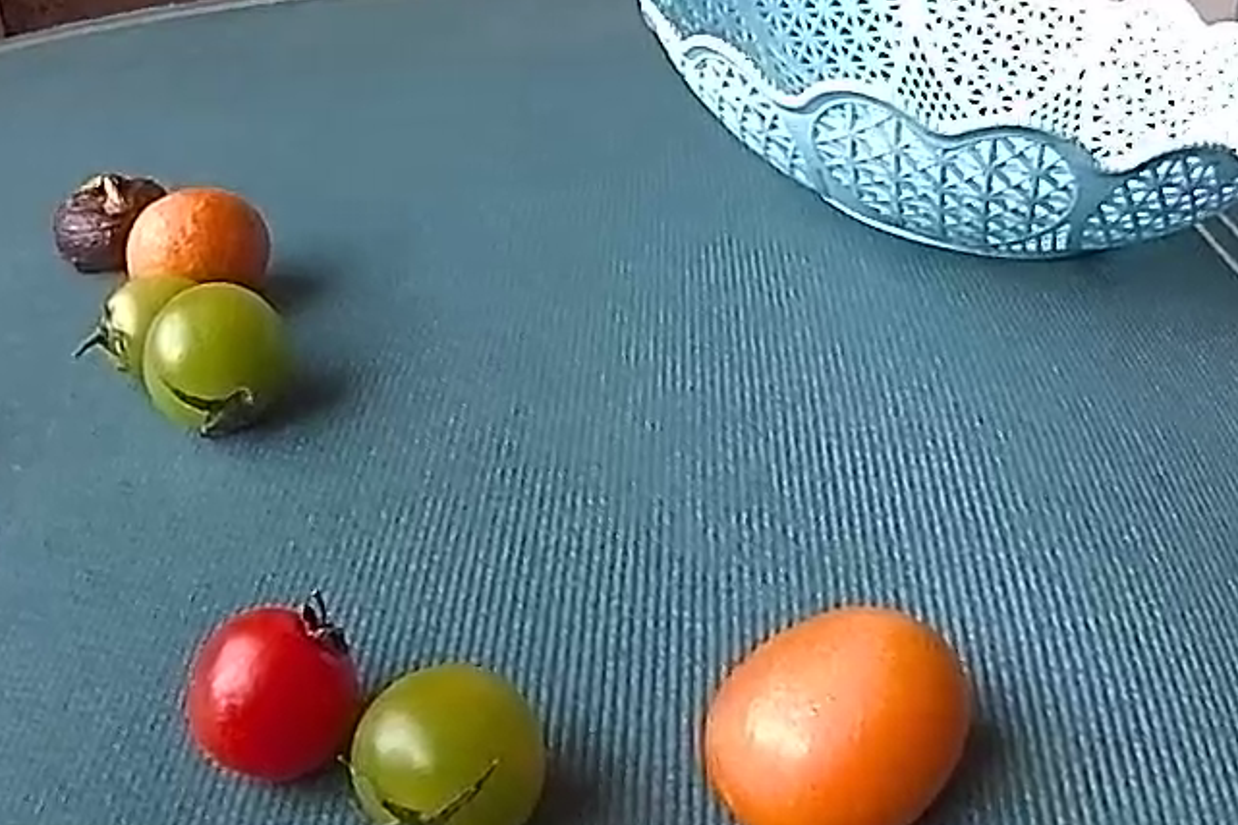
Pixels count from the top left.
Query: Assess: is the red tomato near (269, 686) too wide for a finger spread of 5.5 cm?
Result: No
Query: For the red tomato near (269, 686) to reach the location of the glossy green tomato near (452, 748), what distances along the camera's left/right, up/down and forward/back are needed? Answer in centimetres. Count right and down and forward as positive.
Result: (3.1, 0.8, -1.3)
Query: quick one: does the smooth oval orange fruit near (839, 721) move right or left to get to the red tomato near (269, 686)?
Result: left
